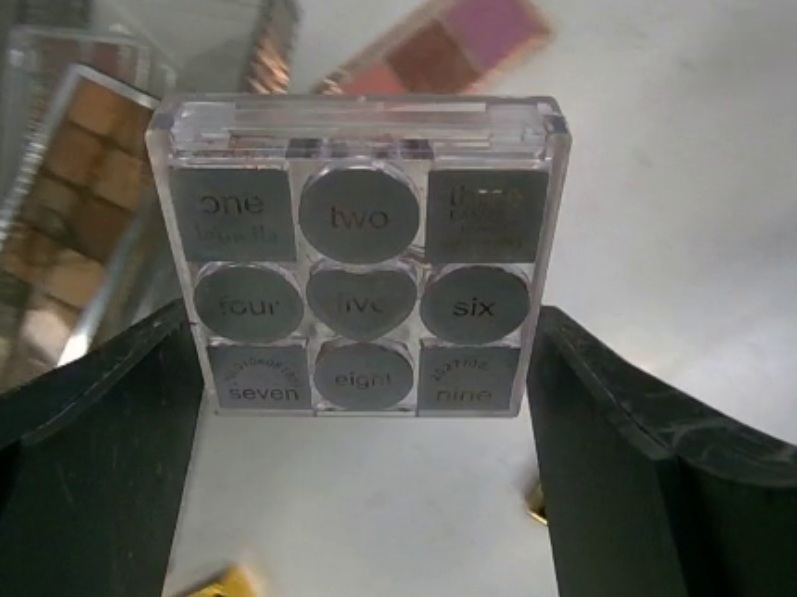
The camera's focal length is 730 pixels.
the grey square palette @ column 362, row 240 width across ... 2 inches
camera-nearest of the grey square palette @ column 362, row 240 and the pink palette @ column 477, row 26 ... the grey square palette
